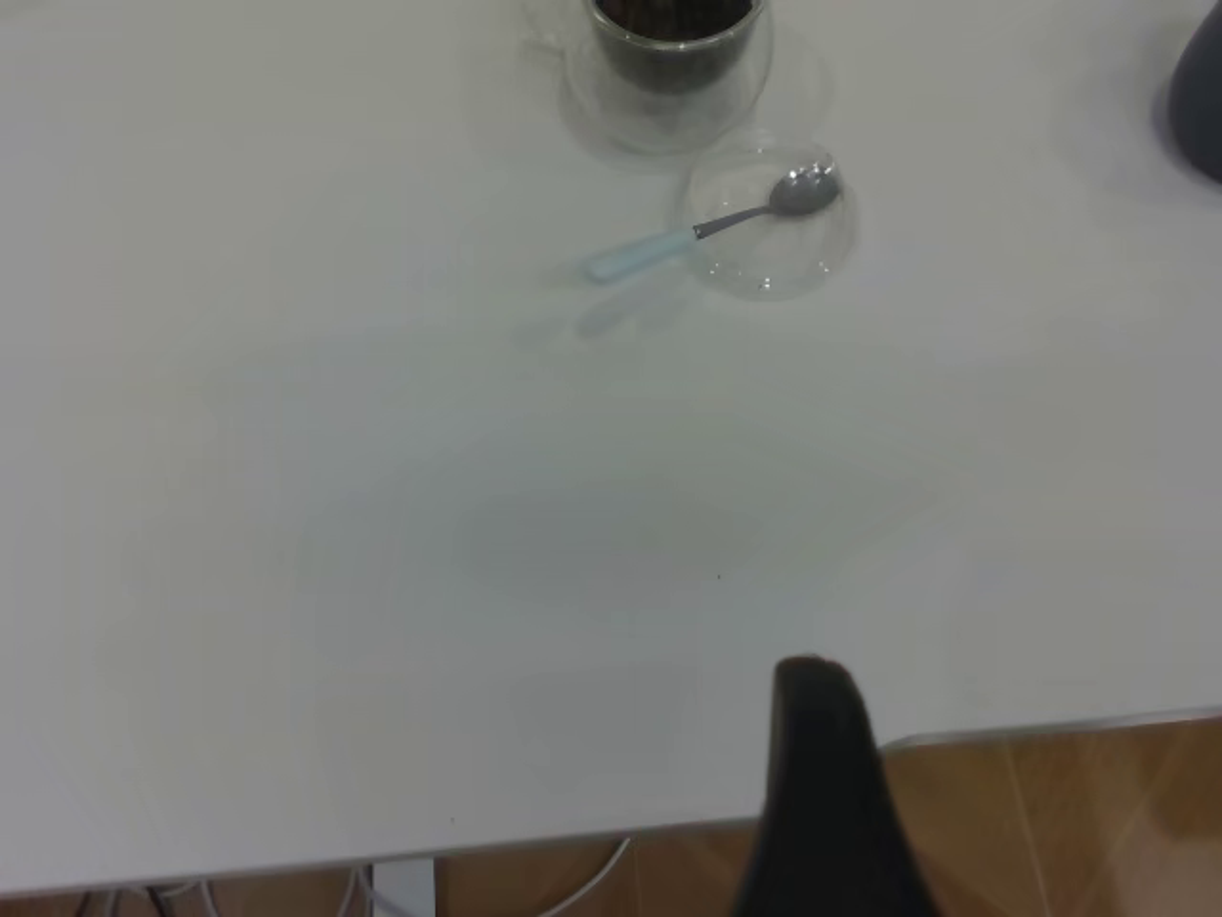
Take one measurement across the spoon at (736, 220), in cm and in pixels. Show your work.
Real size ≈ 12.9 cm
Opposite edges: (596, 282), (836, 177)
Size in the image = √((836 - 596)² + (282 - 177)²) = 262 px
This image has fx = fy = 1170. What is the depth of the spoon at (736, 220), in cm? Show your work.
Depth = focal length · real size / size in the image = 1170 · 12.9 / 262 = 57.6 cm
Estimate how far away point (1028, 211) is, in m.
0.57
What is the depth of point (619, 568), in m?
0.49
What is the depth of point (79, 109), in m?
0.60
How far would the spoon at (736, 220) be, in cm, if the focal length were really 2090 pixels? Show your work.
Depth = focal length · real size / size in the image = 2090 · 12.9 / 262 = 102.9 cm
